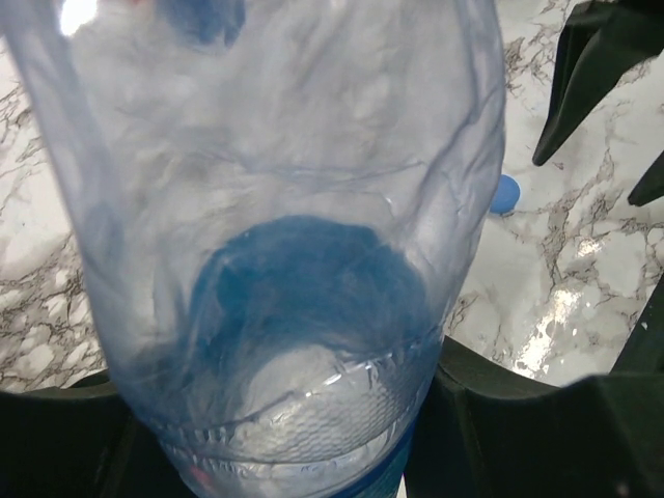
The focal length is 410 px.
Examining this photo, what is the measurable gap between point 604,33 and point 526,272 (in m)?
0.195

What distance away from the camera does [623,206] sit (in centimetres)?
33.7

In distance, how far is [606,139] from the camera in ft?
1.183

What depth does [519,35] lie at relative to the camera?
1.351 ft

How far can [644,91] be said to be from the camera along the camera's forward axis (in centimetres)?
37.6

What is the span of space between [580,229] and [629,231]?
0.038 metres

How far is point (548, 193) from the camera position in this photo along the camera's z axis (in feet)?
1.135

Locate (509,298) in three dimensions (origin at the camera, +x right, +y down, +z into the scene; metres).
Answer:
(0.137, 0.035, 0.317)

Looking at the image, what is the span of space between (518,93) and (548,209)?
124 mm

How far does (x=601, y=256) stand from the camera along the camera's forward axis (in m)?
0.323

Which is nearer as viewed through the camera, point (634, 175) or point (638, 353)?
point (638, 353)

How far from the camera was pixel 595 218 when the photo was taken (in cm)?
33.5

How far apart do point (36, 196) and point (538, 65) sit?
1.656 feet

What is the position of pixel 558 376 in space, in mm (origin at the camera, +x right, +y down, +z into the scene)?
(163, 89, 293)

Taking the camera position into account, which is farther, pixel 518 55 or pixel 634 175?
pixel 518 55

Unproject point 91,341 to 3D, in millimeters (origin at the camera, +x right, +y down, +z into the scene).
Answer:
(-199, 72, 329)

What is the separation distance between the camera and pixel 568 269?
1.054 feet

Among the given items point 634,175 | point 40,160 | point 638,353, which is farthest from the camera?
point 40,160

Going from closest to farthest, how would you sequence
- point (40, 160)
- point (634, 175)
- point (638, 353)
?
point (638, 353), point (634, 175), point (40, 160)

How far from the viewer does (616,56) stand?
0.542 feet

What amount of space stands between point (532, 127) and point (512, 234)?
113 millimetres

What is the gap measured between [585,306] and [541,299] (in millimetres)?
33

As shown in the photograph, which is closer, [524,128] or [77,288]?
[77,288]
